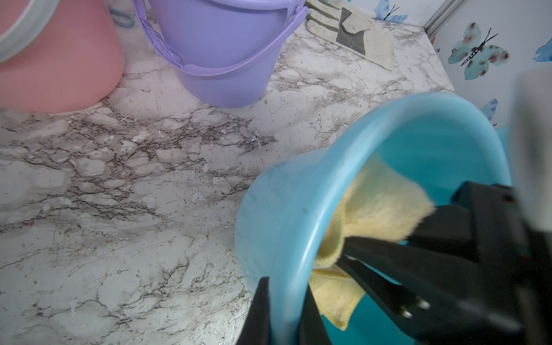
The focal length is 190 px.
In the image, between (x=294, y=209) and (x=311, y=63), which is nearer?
(x=294, y=209)

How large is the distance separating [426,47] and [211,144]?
2.225ft

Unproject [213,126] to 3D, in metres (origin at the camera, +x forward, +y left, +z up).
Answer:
(0.307, 0.103, 0.074)

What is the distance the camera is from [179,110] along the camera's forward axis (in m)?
0.299

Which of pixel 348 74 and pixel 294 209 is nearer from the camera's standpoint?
pixel 294 209

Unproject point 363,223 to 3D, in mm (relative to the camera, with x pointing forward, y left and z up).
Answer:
(105, -46, -24)

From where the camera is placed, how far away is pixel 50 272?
0.207m

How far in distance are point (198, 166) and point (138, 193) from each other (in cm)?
8.0

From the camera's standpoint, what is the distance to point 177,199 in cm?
26.1

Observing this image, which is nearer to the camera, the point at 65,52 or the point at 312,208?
the point at 312,208

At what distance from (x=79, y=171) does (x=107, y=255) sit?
106 millimetres

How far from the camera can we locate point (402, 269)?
0.100 m

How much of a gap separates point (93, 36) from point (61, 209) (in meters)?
0.186

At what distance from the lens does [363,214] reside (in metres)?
0.105

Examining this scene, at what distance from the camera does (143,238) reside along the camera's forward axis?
0.238 meters

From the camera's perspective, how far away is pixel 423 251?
10.3cm

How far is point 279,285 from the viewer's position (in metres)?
0.063
